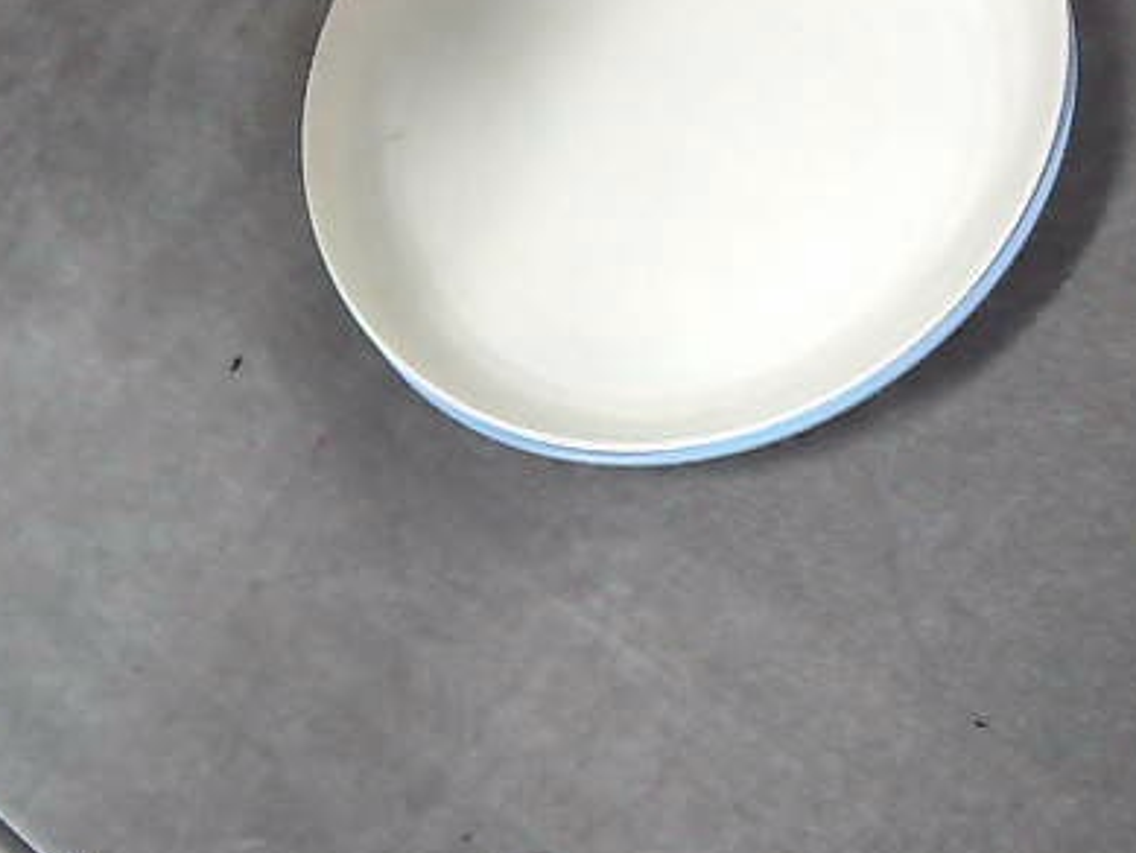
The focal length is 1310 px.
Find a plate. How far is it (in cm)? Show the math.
Location: (687, 156)
Endpoints: (305, 179), (1055, 179)
Size in the image = 1055 - 305 = 750 px
Physical size ~ 20.1 cm
Depth = focal length * physical size / size in the image = 1310 * 20.1 / 750 = 35.1 cm
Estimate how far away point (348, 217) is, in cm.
38.2
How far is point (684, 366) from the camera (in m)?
0.352
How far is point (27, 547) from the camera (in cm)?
41.9
